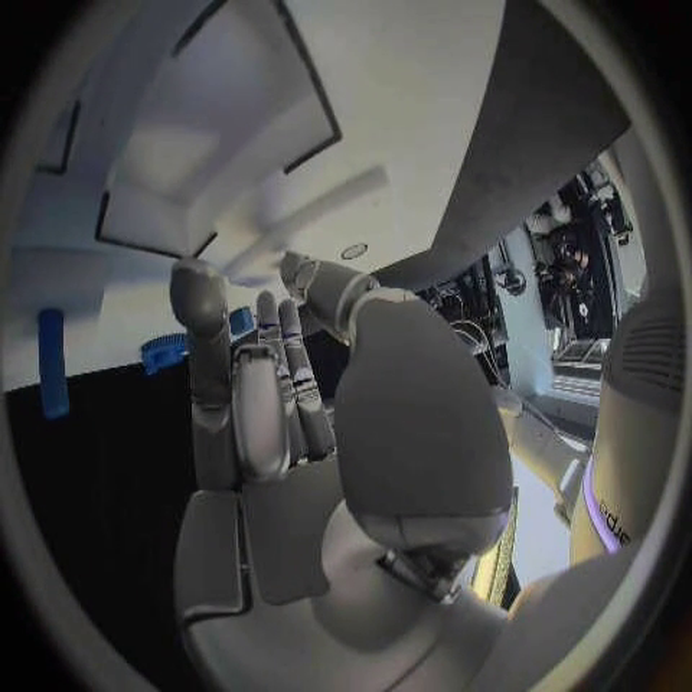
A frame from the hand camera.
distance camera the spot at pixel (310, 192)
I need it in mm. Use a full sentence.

The camera sees the spot at pixel (310, 192) at a depth of 81 millimetres.

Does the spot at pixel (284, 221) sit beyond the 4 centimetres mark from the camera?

yes

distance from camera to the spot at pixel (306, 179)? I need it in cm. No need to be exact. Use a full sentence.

The range from the camera to the spot at pixel (306, 179) is 7 centimetres.

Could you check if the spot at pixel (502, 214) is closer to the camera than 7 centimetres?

no

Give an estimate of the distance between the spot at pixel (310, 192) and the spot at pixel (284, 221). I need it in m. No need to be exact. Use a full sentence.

The actual distance between the spot at pixel (310, 192) and the spot at pixel (284, 221) is close to 0.02 metres.

